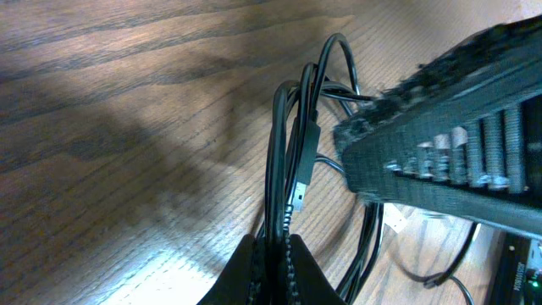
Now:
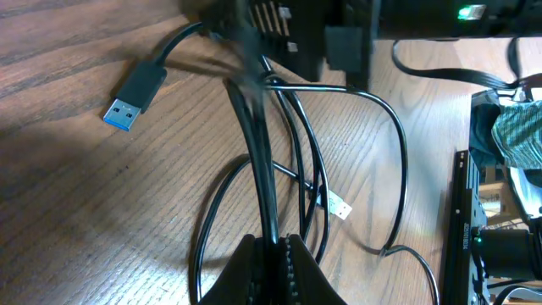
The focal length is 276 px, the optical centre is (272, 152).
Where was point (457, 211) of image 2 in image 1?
[511, 248]
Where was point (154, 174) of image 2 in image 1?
[236, 152]
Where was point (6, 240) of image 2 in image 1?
[112, 189]
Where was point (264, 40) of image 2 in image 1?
moved
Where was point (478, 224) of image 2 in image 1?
[535, 267]
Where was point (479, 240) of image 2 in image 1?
[535, 284]
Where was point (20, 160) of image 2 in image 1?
[131, 118]
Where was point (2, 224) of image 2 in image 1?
[110, 173]
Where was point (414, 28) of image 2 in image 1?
moved
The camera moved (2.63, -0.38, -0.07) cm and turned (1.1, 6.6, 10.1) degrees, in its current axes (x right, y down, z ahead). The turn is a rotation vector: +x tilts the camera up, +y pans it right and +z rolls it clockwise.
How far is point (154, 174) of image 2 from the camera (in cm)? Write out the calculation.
In image 1: (236, 152)
Lens distortion: small
With the camera's turn undone = (236, 152) rotated by (-1.1, -6.6, -10.1) degrees = (204, 167)
Disparity in x = 204 - 154 = 50 px
Pixels from centre = 204 - 272 = -68 px
Depth = (focal length * move right - pixels from centre * move ahead) / disparity = (276 * 2.63 - (-68) * (-0.07)) / 50 = (725.88 - 4.76) / 50 = 721.12 / 50 = 14.4 cm
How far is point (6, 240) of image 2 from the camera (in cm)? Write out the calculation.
In image 1: (112, 189)
Lens distortion: small
With the camera's turn undone = (112, 189) rotated by (-1.1, -6.6, -10.1) degrees = (76, 230)
Disparity in x = 76 - 6 = 70 px
Pixels from centre = 76 - 272 = -196 px
Depth = (focal length * move right - pixels from centre * move ahead) / disparity = (276 * 2.63 - (-196) * (-0.07)) / 70 = (725.88 - 13.72) / 70 = 712.16 / 70 = 10.2 cm
